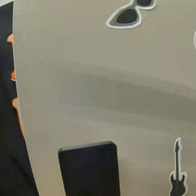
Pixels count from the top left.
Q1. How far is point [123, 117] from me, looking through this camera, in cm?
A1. Roughly 14.5 cm.

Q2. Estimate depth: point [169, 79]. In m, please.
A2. Around 0.151 m.

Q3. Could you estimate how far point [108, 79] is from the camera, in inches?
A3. Its depth is about 5.7 in.

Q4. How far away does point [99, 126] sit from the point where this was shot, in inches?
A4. 5.6 in, roughly.

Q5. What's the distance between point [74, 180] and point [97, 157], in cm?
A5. It comes to 2.1 cm.

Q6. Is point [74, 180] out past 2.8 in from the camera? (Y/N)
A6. Y

